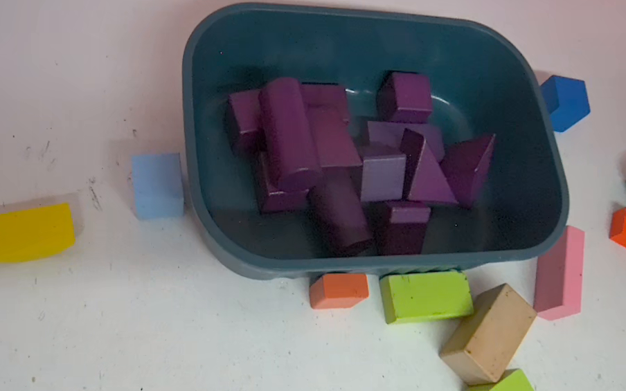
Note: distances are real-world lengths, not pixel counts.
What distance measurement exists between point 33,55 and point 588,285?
43.9 cm

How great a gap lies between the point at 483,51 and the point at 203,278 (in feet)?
0.823

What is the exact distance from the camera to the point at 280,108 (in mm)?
289

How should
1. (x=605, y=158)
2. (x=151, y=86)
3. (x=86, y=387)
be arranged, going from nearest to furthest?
1. (x=86, y=387)
2. (x=151, y=86)
3. (x=605, y=158)

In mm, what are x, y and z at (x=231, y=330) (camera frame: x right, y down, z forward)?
(-52, 80, 283)

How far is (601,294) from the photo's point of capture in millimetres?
380

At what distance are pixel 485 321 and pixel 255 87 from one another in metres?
0.221

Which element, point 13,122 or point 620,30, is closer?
point 13,122

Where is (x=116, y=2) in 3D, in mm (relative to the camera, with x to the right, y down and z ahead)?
(-148, -133, 354)

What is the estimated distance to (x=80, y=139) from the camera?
0.994 feet

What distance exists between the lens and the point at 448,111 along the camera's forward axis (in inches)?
15.83

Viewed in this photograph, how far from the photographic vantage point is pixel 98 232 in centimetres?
28.3

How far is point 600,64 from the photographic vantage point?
1.585 ft

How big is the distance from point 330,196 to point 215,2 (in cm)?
18.1

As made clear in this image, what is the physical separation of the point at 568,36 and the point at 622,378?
293 mm

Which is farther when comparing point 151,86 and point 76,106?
point 151,86

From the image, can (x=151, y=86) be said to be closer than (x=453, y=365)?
No

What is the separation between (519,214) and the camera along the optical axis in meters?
0.339

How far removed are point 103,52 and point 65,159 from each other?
0.083 meters

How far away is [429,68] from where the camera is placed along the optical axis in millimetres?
381

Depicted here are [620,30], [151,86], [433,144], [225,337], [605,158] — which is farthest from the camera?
[620,30]

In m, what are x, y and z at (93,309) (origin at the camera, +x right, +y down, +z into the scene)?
(-0.134, 0.065, 0.263)

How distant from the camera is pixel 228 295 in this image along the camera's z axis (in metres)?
0.291
